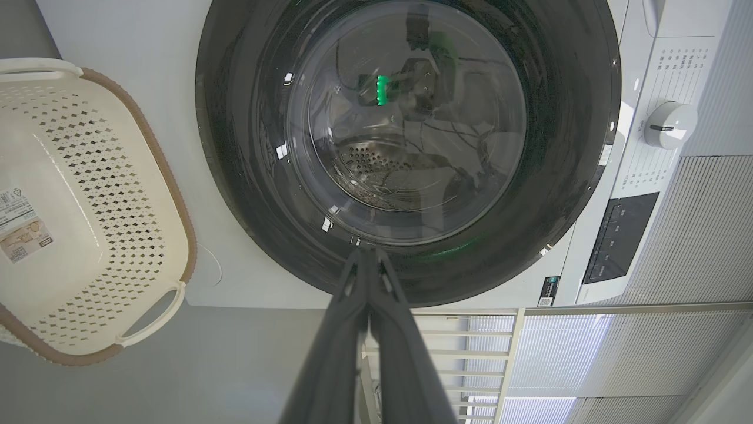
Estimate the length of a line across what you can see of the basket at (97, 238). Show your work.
Actual span ~ 29.9 cm
Endpoints: (97, 73), (97, 361)
Apparent span = 361 - 73 = 288 px
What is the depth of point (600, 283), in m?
0.394
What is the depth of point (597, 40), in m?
0.243
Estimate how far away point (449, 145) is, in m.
0.361
